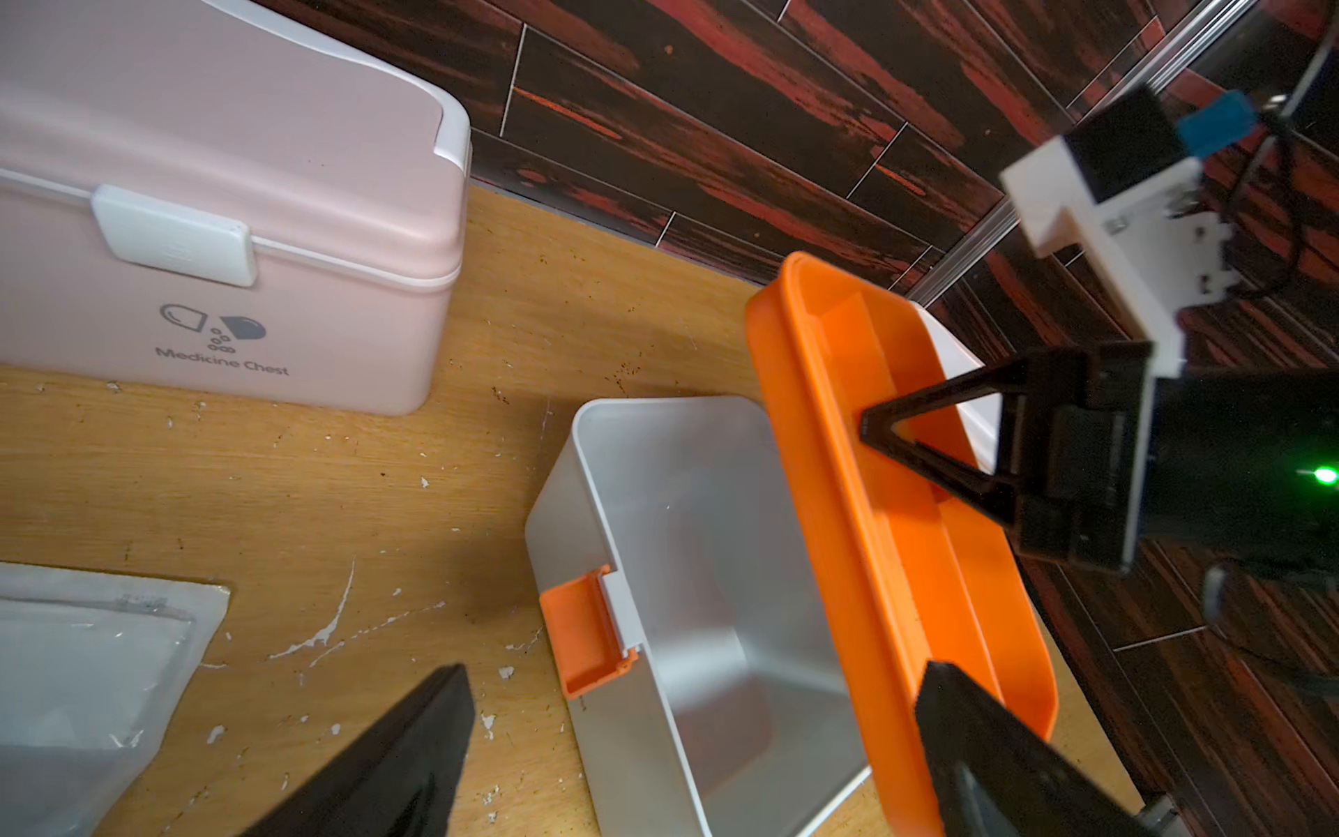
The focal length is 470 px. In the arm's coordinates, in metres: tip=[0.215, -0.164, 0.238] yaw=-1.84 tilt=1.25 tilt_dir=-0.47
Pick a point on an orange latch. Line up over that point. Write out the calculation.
Orange latch: at (583, 637)
Spot straight below the gripper: (458, 799)
Gap right in the picture ≈ 0.020 m
Gap up in the picture ≈ 0.048 m
Picture right, in the arm's axes = (cos(yaw), sin(yaw)) = (cos(-1.84), sin(-1.84)) = (-0.266, -0.964)
Picture up, in the arm's axes = (-sin(yaw), cos(yaw)) = (0.964, -0.266)
Move = gap right × picture right + gap up × picture up = 0.020 × (-0.266, -0.964) + 0.048 × (0.964, -0.266) = (0.041, -0.032) m
Goal = tip + move = (0.215, -0.164) + (0.041, -0.032) = (0.256, -0.196) m
Distance to move = √(0.041² + (-0.032)²) = 0.052 m
Lined up to begin with (within 0.02 m)? 0.052 ≥ 0.02, so no
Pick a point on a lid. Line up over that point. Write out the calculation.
Lid: at (206, 106)
Spot straight below the gripper: (458, 799)
Gap right in the picture ≈ -0.202 m
Gap up in the picture ≈ 0.212 m
Picture right, in the arm's axes = (cos(yaw), sin(yaw)) = (cos(-1.84), sin(-1.84)) = (-0.266, -0.964)
Picture up, in the arm's axes = (-sin(yaw), cos(yaw)) = (0.964, -0.266)
Move = gap right × picture right + gap up × picture up = -0.202 × (-0.266, -0.964) + 0.212 × (0.964, -0.266) = (0.258, 0.138) m
Goal = tip + move = (0.215, -0.164) + (0.258, 0.138) = (0.473, -0.026) m
Distance to move = √(0.258² + 0.138²) = 0.293 m
Lined up to begin with (within 0.02 m)? 0.293 ≥ 0.02, so no
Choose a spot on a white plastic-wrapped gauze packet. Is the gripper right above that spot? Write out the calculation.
White plastic-wrapped gauze packet: at (155, 626)
Spot straight below the gripper: (458, 799)
Gap right in the picture ≈ -0.155 m
Gap up in the picture ≈ 0.056 m
Picture right, in the arm's axes = (cos(yaw), sin(yaw)) = (cos(-1.84), sin(-1.84)) = (-0.266, -0.964)
Picture up, in the arm's axes = (-sin(yaw), cos(yaw)) = (0.964, -0.266)
Move = gap right × picture right + gap up × picture up = -0.155 × (-0.266, -0.964) + 0.056 × (0.964, -0.266) = (0.095, 0.135) m
Goal = tip + move = (0.215, -0.164) + (0.095, 0.135) = (0.310, -0.029) m
Distance to move = √(0.095² + 0.135²) = 0.165 m
Lined up (within 0.02 m)? 0.165 ≥ 0.02, so no
